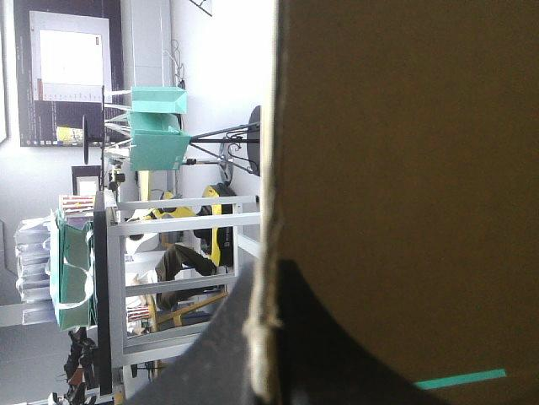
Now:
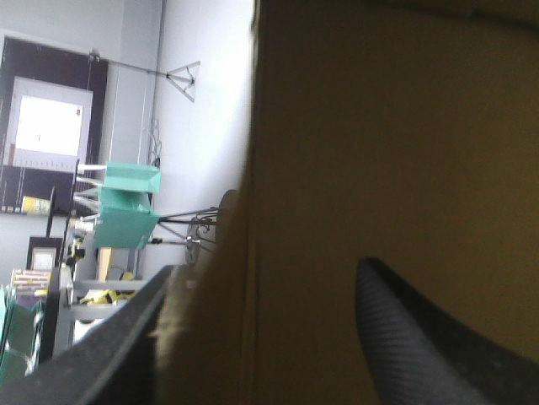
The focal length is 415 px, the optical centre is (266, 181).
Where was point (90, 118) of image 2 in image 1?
[110, 45]
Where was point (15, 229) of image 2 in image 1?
[56, 160]
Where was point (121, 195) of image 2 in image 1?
[150, 118]
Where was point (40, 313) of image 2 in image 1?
[90, 231]
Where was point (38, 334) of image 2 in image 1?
[91, 250]
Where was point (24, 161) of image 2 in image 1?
[53, 95]
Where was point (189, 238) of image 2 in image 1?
[221, 157]
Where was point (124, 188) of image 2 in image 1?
[152, 111]
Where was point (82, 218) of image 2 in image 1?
[116, 145]
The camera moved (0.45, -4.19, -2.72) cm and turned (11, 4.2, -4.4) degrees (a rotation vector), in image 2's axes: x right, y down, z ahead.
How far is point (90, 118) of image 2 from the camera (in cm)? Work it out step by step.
Same point in image 1: (110, 45)
Lens distortion: small
With the camera's turn undone = (110, 45) rotated by (-11, -4.2, 4.4) degrees = (90, 114)
Disparity in y = 114 - 118 = -4 px, too small to triangulate
Depth by eye ≈ 476.3 cm
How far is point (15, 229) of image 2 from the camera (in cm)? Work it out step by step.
Same point in image 1: (56, 160)
Lens distortion: small
With the camera's turn undone = (56, 160) rotated by (-11, -4.2, 4.4) degrees = (14, 223)
Disparity in y = 223 - 229 = -6 px, too small to triangulate
Depth by eye ≈ 448.9 cm
